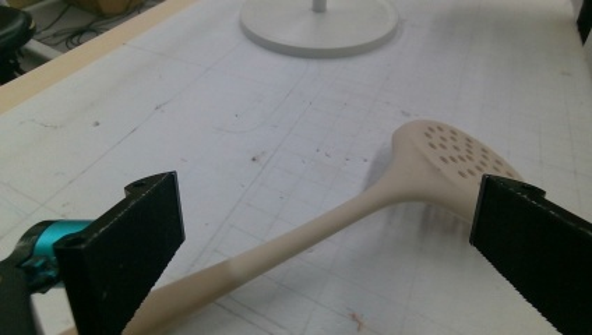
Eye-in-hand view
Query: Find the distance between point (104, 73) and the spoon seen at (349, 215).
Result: 0.315 m
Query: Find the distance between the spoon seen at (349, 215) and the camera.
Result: 0.187 m
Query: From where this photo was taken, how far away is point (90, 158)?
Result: 0.252 m
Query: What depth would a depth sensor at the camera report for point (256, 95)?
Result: 0.303 m
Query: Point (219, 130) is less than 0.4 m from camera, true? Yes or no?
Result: Yes
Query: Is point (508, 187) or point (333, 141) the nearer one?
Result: Point (508, 187)
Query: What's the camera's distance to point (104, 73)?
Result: 0.332 m
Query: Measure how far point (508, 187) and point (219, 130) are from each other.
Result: 0.231 m
